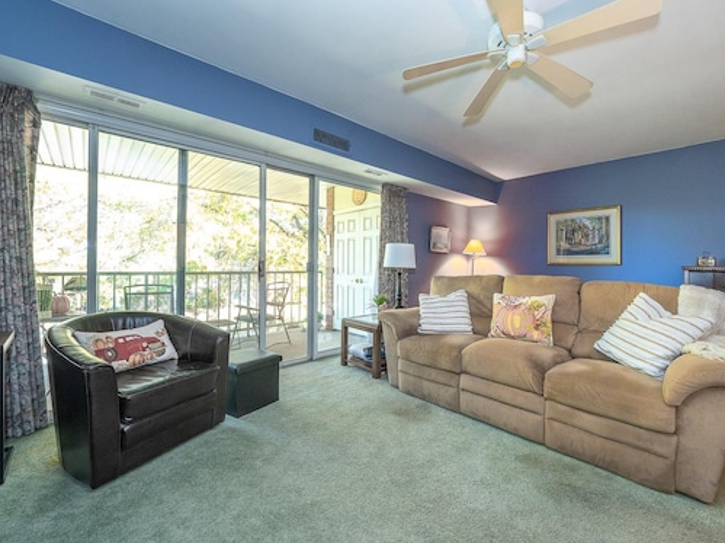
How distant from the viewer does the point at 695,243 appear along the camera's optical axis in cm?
367

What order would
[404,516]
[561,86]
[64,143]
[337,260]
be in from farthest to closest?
[337,260], [64,143], [561,86], [404,516]

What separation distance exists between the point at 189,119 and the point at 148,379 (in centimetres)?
185

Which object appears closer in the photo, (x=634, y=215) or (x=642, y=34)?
(x=642, y=34)

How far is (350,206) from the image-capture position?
5238 mm

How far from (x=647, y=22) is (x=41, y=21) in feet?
11.1

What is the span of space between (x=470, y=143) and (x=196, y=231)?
2.99 metres

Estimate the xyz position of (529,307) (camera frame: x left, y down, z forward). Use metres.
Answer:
(-1.38, 0.29, 2.75)

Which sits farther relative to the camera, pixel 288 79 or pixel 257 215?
pixel 257 215

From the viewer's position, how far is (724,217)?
347 centimetres

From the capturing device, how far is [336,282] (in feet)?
17.9

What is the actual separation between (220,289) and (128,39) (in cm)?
213

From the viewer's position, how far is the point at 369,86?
282 cm

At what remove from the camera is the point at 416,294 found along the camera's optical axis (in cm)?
517

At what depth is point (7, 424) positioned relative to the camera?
7.90 ft

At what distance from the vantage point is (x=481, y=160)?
4572 mm

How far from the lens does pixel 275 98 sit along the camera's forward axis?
3.04 metres

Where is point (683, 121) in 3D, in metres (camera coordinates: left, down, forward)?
(-3.12, -1.46, 3.06)

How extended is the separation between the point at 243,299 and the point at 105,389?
209 cm

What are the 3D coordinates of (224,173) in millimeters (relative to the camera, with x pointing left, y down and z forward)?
(1279, -941, 3549)

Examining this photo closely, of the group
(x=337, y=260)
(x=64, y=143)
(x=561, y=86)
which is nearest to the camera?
(x=561, y=86)

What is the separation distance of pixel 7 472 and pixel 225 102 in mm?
2538

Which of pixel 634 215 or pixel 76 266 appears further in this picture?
pixel 634 215
